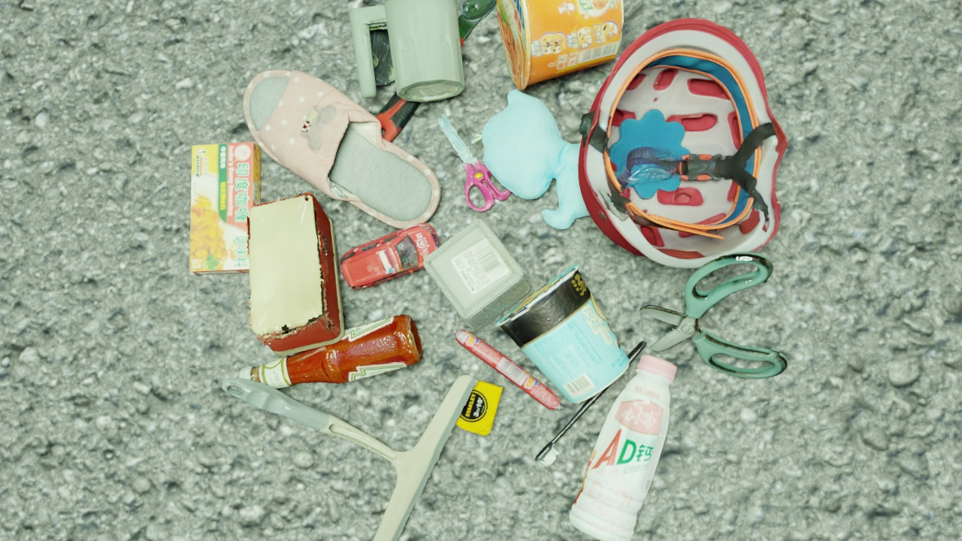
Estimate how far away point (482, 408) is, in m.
0.758
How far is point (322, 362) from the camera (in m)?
0.750
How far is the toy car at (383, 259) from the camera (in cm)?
78.5
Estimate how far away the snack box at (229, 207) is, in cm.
82.9
